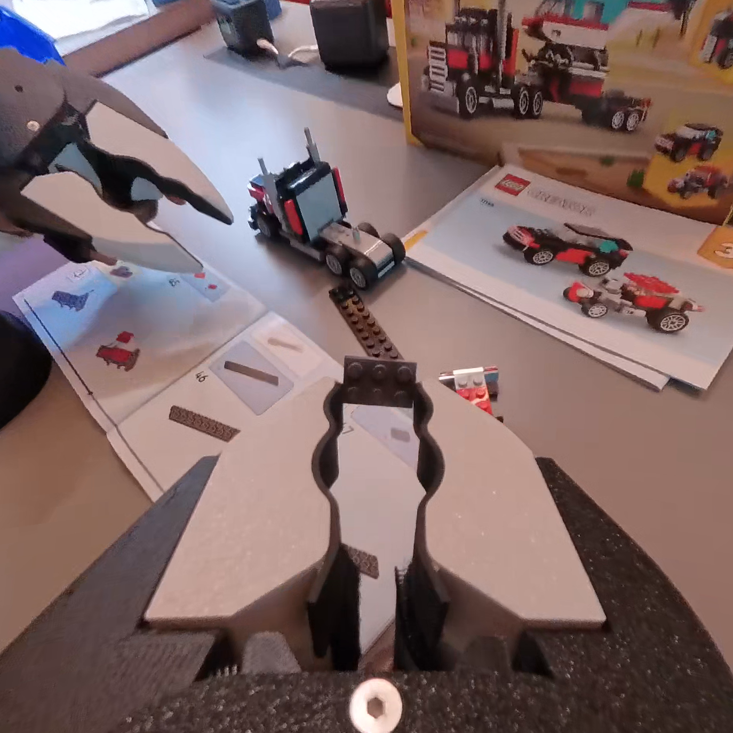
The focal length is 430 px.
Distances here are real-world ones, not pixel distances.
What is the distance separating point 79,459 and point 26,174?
15.8cm

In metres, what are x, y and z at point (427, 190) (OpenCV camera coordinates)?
(0.051, -0.138, 0.362)

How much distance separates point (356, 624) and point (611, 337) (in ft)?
0.657

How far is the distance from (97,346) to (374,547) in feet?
0.815

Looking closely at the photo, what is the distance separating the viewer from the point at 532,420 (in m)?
0.217

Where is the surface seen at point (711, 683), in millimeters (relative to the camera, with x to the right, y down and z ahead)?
(46, 42, 50)

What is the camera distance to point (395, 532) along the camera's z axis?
194 mm

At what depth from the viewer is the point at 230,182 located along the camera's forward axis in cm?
42.6

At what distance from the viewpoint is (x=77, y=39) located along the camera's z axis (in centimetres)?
67.2

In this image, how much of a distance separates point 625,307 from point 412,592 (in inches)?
7.85

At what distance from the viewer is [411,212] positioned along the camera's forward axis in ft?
1.141

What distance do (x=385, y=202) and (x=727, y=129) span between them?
0.712ft

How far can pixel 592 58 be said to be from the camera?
269 mm

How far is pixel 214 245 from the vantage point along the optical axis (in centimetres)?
36.8

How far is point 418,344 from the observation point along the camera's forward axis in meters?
0.264

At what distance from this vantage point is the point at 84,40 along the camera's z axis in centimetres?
66.5

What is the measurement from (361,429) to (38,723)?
0.615ft

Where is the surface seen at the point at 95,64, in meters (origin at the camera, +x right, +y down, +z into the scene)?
(-0.373, -0.411, 0.666)
